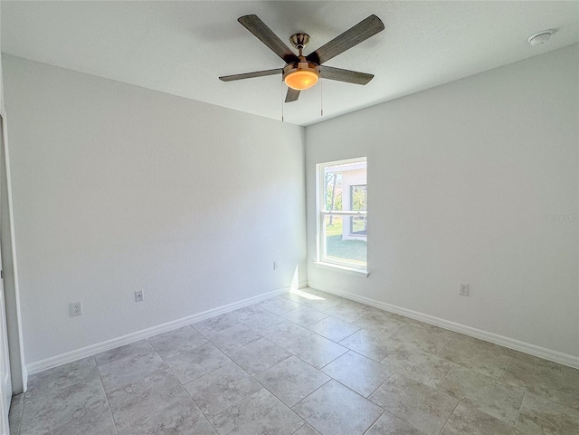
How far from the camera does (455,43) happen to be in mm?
2006

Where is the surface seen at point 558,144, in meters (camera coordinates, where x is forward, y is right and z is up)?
(2.13, 2.09, 0.57)

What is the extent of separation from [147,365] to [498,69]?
153 inches

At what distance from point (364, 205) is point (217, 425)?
9.11ft

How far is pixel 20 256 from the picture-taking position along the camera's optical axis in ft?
6.93

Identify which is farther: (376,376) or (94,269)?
(94,269)

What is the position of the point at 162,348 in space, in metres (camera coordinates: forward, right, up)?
(2.52, -1.17, -1.20)

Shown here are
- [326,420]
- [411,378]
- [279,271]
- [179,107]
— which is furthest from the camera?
[279,271]

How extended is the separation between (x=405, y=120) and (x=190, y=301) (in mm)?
3087

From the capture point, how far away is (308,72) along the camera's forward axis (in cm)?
172

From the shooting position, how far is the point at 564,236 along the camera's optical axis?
2.14m

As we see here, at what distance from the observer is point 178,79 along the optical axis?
8.20 feet

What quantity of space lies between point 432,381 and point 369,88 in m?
2.60

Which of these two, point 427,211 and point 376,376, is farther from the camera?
point 427,211

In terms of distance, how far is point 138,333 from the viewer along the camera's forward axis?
8.79 feet

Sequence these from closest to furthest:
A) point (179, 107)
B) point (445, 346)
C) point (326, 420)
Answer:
point (326, 420) < point (445, 346) < point (179, 107)

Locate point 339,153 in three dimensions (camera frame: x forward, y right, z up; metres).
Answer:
(3.67, 0.67, 0.85)

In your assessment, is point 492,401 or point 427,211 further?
point 427,211

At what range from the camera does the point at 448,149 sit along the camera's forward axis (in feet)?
8.89

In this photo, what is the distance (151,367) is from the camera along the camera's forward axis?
223 centimetres

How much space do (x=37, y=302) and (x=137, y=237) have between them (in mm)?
863

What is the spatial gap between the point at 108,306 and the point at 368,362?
2.35 m

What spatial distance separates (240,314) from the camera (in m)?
3.25
